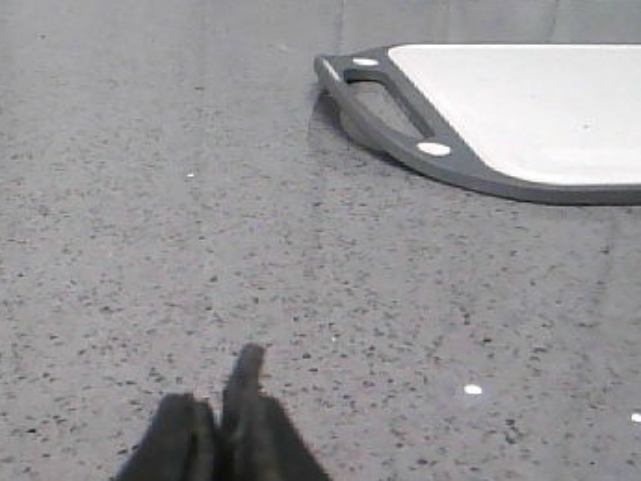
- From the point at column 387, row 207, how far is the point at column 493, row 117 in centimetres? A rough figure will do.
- approx. 12 centimetres
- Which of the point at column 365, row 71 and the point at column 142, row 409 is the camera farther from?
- the point at column 365, row 71
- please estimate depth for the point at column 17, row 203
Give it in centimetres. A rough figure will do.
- approx. 36 centimetres
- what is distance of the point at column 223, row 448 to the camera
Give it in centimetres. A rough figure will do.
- approx. 11 centimetres
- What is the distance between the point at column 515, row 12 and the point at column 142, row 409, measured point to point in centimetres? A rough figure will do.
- approx. 59 centimetres
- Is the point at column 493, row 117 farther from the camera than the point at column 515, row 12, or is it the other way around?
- the point at column 515, row 12
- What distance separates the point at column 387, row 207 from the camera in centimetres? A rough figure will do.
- approx. 38 centimetres
